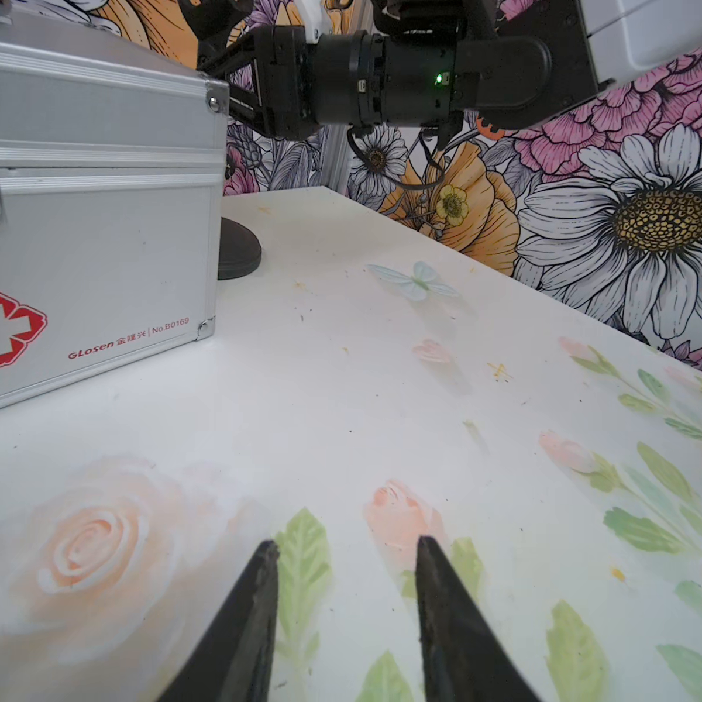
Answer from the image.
Tell me the along-axis distance from the gripper's tips to the green light at (437, 78). Answer in meters. Roughly is fine. Answer in JSON.
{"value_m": 0.24}
How far left/right must the TCP travel to sit in line with the green light at (437, 78) (meters)? Roughly is fine. Answer in JSON. Positive means right.
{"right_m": 0.06}
In the picture from the camera on the wrist, what's the up/down difference between the green light at (437, 78) and the gripper's direction line (meters)? Roughly is fine. Answer in JSON. Positive means up.
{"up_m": 0.12}
